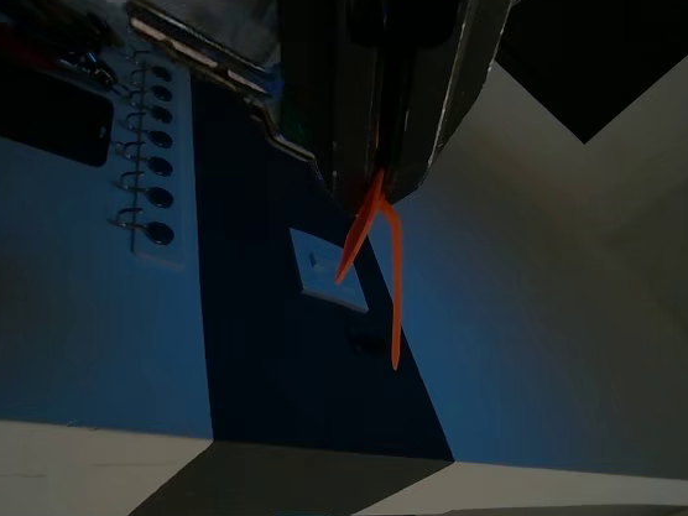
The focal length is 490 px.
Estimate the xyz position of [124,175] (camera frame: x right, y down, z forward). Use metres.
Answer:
(-0.187, -0.071, 0.415)

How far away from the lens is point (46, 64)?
43.9 centimetres

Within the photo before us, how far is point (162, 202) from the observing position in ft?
1.40

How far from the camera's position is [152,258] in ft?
1.25

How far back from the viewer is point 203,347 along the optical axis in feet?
1.19

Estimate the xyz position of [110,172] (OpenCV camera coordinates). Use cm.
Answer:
(-19.7, -7.2, 41.1)

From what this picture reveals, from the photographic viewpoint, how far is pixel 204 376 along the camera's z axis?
34.9 cm

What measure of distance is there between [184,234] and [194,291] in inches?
2.33

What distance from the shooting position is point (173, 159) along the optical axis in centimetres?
47.1

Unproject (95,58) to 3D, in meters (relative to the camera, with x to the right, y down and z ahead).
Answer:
(-0.238, -0.192, 0.469)

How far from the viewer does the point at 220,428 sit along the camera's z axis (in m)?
0.33

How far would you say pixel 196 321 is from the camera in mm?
371

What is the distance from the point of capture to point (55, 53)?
0.45m
